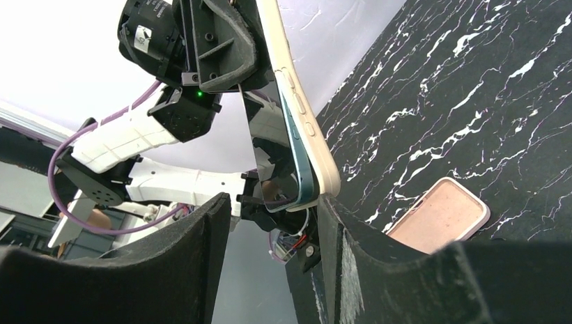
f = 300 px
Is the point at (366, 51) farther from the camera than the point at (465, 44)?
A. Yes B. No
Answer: A. Yes
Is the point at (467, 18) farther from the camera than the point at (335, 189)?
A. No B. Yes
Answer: B. Yes
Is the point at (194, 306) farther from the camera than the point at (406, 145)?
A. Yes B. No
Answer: B. No
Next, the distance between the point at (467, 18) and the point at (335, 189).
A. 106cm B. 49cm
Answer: B. 49cm
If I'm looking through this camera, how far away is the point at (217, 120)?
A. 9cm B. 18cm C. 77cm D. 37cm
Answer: C. 77cm
